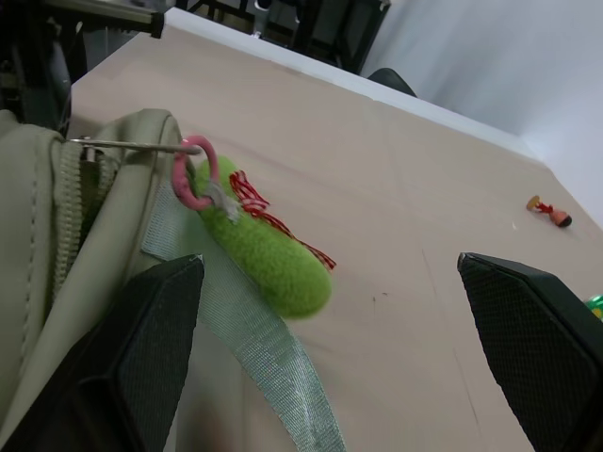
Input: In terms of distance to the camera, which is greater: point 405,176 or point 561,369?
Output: point 405,176
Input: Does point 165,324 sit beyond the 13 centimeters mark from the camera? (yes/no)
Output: no
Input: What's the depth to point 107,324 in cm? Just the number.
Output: 6.4
